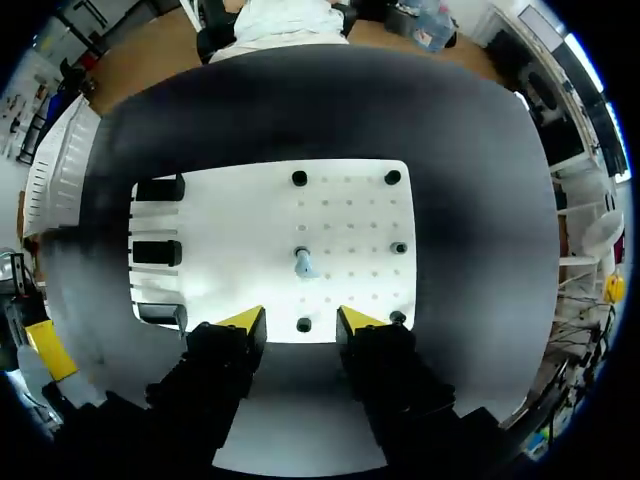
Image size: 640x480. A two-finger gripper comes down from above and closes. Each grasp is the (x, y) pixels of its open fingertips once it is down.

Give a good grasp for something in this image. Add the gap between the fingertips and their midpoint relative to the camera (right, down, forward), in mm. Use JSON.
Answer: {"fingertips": [[186, 273], [187, 233]], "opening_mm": 36, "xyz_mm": [-108, 18, 166]}

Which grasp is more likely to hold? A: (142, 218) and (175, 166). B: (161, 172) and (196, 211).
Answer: A

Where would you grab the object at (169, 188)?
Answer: [[164, 213], [169, 171]]

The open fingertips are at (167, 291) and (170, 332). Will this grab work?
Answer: Yes

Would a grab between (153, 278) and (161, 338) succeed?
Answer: Yes

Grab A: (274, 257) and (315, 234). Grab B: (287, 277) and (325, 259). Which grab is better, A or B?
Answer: B

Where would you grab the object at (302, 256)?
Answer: [[283, 275], [325, 254]]

